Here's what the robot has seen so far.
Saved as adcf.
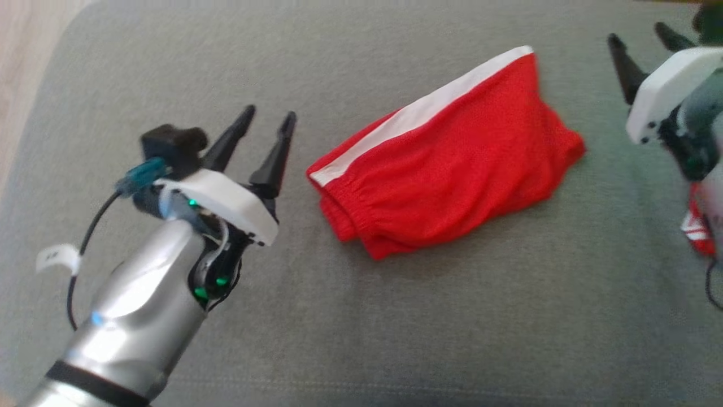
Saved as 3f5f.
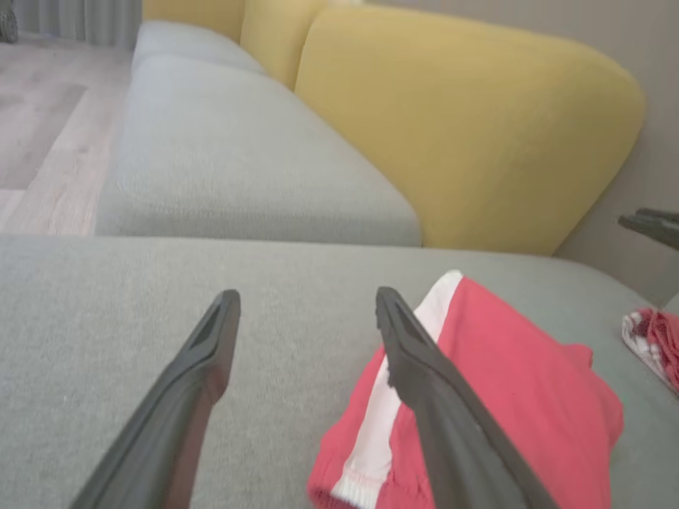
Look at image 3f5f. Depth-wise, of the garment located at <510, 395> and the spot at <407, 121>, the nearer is the garment located at <510, 395>.
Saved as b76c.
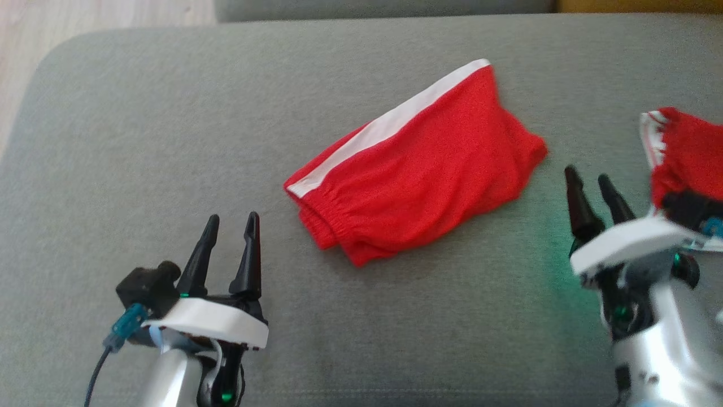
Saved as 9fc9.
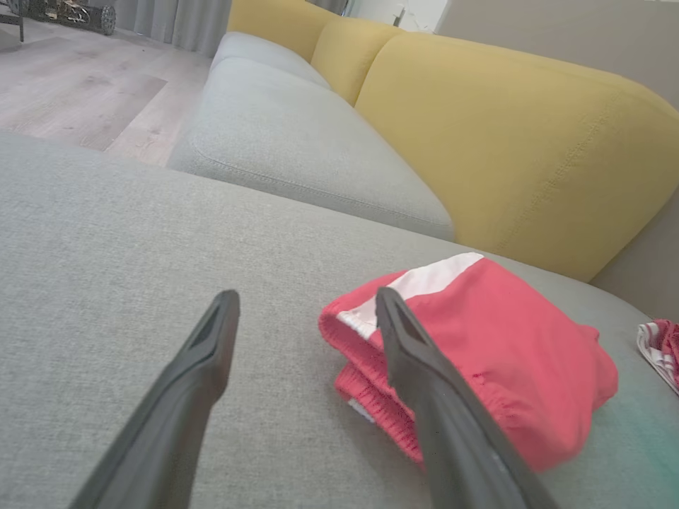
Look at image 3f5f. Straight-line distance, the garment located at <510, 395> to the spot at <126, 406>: 0.263 m.
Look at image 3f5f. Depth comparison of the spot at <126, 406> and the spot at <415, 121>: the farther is the spot at <415, 121>.
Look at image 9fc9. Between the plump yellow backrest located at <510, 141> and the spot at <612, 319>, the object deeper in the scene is the plump yellow backrest located at <510, 141>.
